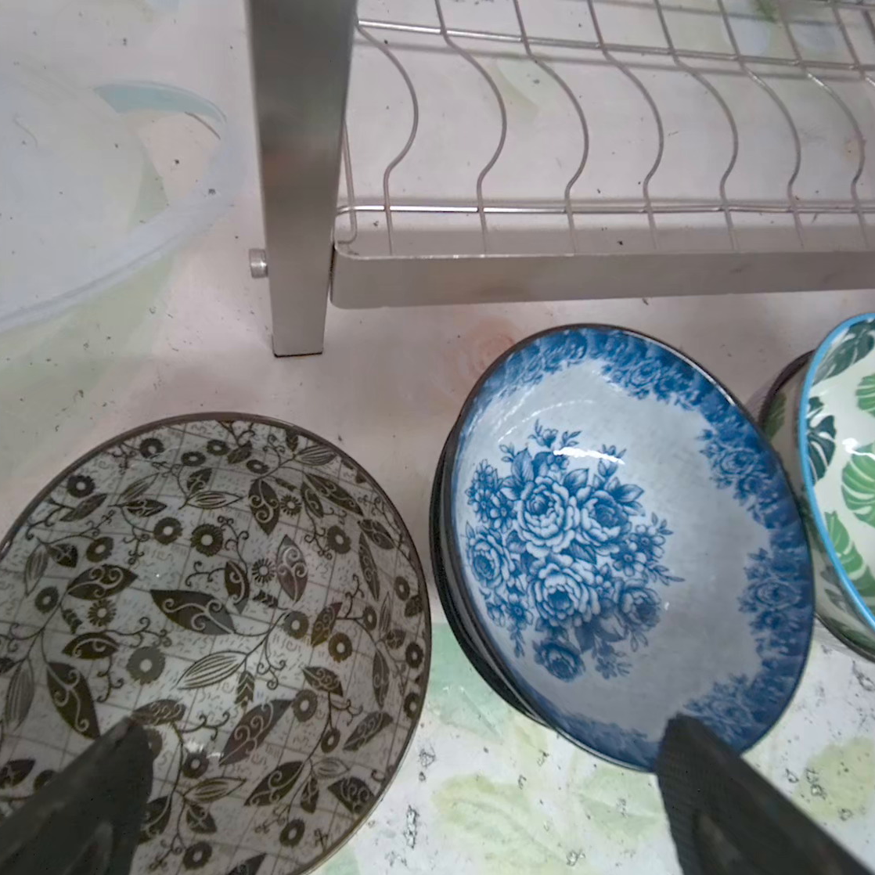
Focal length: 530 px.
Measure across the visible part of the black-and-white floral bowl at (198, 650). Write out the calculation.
Real size ≈ 11.8 cm
Opposite edges: (10, 528), (390, 786)
Size in pixels = sqrt((390 - 10)^2 + (786 - 528)^2) = 459 px
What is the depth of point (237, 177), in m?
0.236
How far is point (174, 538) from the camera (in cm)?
18.0
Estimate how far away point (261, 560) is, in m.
0.190
